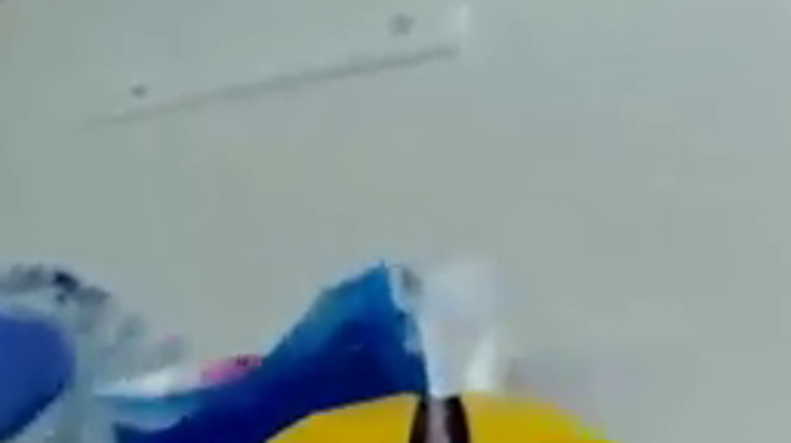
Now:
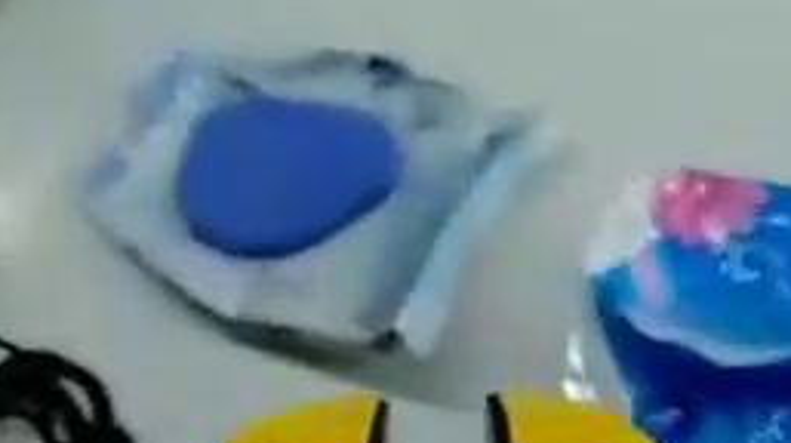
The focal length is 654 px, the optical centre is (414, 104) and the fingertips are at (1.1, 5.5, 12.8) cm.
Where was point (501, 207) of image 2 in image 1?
[122, 392]
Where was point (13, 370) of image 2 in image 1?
out of view
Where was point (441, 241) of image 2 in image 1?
[91, 422]
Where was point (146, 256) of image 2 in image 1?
out of view
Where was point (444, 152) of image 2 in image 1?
[95, 351]
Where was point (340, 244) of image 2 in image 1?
[35, 430]
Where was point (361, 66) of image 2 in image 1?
[50, 281]
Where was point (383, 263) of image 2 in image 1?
[60, 442]
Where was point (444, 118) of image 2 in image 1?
[95, 324]
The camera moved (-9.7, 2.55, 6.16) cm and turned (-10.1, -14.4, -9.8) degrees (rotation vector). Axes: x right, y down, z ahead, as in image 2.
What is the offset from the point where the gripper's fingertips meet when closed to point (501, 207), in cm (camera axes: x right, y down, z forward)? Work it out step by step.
In image 1: (122, 392)
Lens distortion: too large to triangulate
Depth ≈ 22.0 cm
Right of the camera = (x − centre x) × depth / focal length = (501 − 414) × 22.0 / 654 = 2.9 cm
Down from the camera = (y − centre y) × depth / focal length = (207 − 104) × 22.0 / 654 = 3.5 cm
Offset = (right, down, depth) − fingertips = (2.9, 3.5, 22.0) − (1.1, 5.5, 12.8) = (1.8, -2.0, 9.2) cm
If I closed now, would that point be between the fingertips? no
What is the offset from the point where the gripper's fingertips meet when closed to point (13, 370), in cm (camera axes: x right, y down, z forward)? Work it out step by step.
In image 1: out of view, so can't triangulate
Depth ≈ 21.5 cm
Right of the camera ≈ -16.5 cm
Down from the camera ≈ 11.0 cm
Offset = (right, down, depth) − fingertips = (-16.5, 11.0, 21.5) − (1.1, 5.5, 12.8) = (-17.6, 5.5, 8.7) cm
If I closed now, would that point be between the fingertips? no
